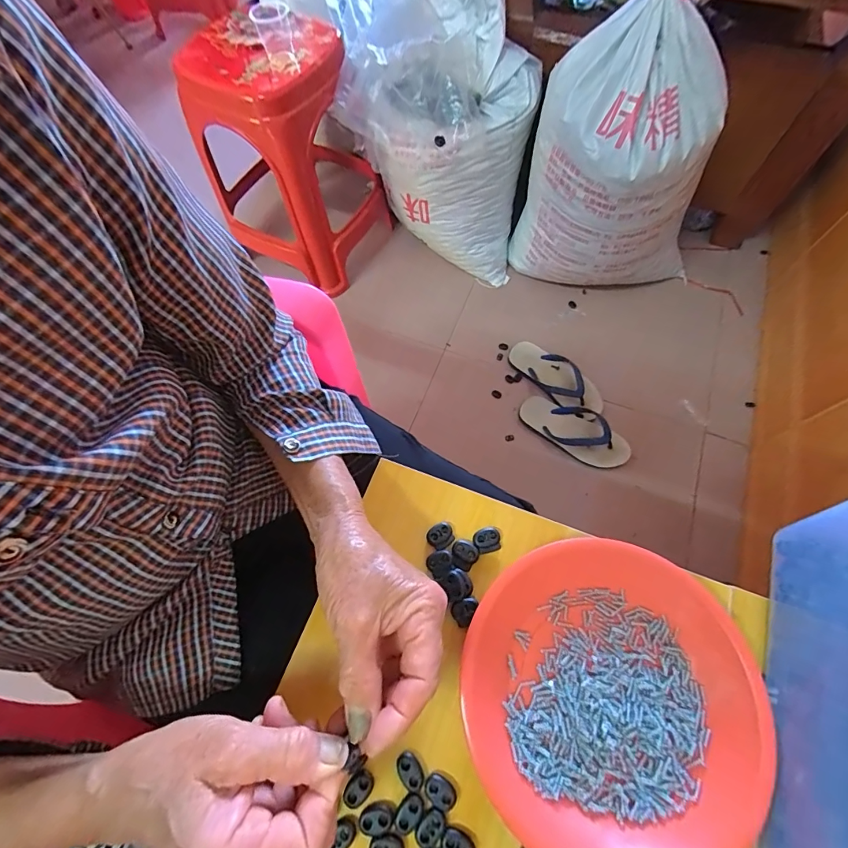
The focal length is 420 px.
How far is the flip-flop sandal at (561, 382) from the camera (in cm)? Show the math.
Opposite edges: (515, 344), (602, 413)
Real size ≈ 25.2 cm
Apparent size = √((602 − 515)² + (413 − 344)²) = 111 px
Depth = focal length × real size ÷ apparent size = 420 × 25.2 ÷ 111 = 95.4 cm
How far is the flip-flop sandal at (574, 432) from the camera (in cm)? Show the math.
Opposite edges: (528, 398), (627, 462)
Real size ≈ 25.3 cm
Apparent size = √((627 − 528)² + (462 − 398)²) = 118 px
Depth = focal length × real size ÷ apparent size = 420 × 25.3 ÷ 118 = 90.1 cm
